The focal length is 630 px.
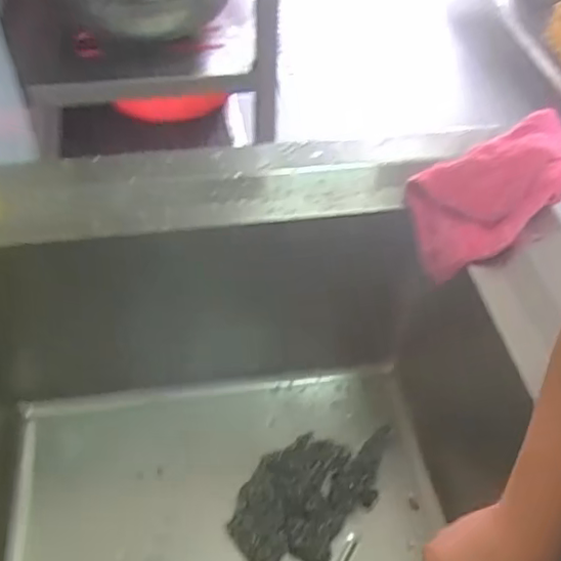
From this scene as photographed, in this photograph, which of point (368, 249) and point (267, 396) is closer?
point (368, 249)

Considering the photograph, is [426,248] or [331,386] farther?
[331,386]

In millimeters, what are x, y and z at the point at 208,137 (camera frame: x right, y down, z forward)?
(-193, -376, 1742)

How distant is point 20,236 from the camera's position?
0.610 m

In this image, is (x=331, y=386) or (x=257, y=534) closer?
(x=257, y=534)

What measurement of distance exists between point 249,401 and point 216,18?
73.8cm

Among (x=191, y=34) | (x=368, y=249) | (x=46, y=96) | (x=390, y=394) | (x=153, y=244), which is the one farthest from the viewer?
(x=191, y=34)

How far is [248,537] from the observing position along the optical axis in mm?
671

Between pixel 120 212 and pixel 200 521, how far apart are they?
0.360 metres

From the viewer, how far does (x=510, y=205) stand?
0.601m

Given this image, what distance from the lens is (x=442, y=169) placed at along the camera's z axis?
647 mm

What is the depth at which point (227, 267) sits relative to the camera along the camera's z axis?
686 millimetres

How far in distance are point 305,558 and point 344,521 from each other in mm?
60

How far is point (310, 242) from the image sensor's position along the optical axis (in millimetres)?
671

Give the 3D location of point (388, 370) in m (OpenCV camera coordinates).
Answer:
(0.145, 0.121, 0.840)

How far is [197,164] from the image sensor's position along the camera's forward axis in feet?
2.154

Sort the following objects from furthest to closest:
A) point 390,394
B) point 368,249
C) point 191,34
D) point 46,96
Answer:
point 191,34
point 46,96
point 390,394
point 368,249

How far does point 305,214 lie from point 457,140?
0.196 m

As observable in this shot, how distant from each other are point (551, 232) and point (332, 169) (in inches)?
8.80

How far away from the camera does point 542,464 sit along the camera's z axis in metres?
0.389

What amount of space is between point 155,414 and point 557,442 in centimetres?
52.8

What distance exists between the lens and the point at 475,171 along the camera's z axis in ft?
2.072

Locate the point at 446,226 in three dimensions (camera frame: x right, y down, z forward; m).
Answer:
(0.163, -0.051, 0.631)
